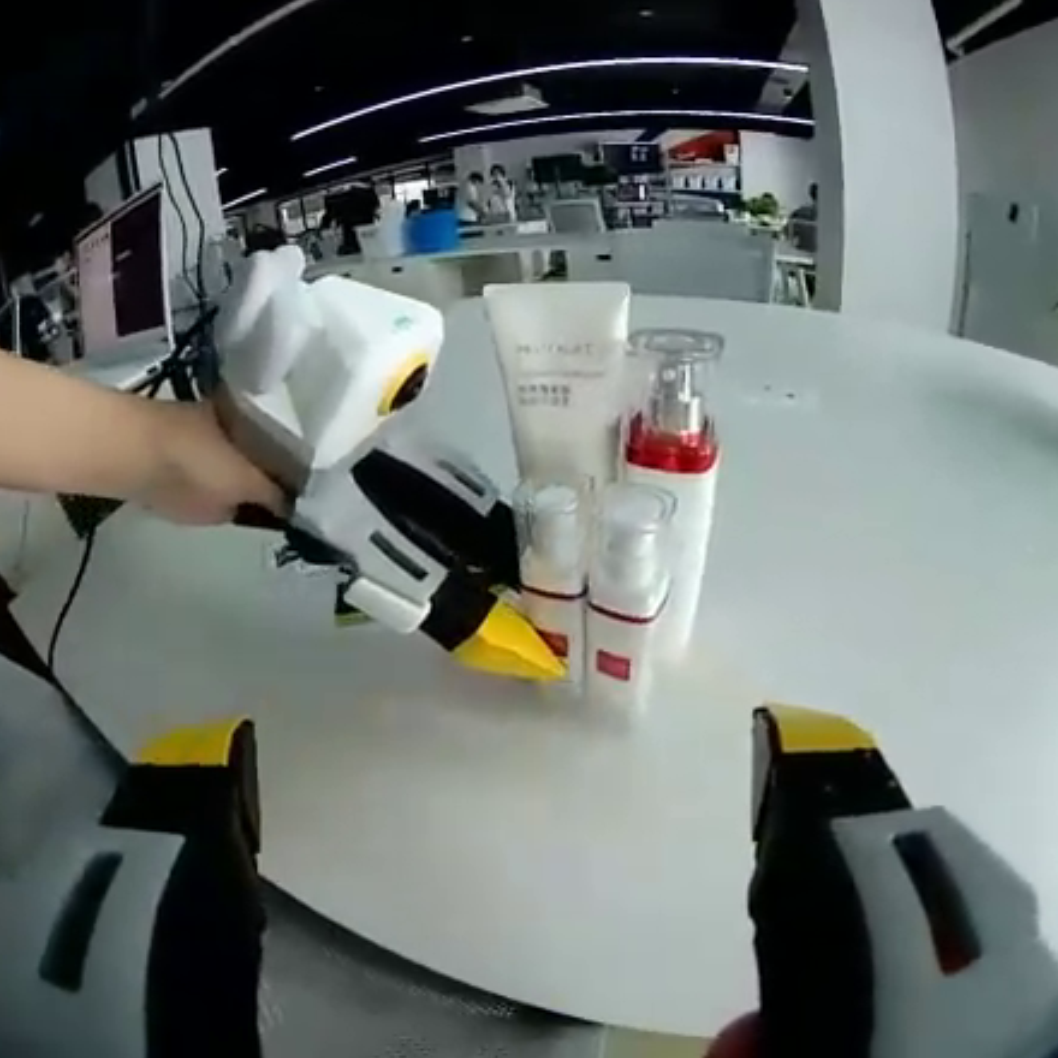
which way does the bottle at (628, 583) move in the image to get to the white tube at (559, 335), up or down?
up

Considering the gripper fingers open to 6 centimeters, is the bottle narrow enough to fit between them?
yes

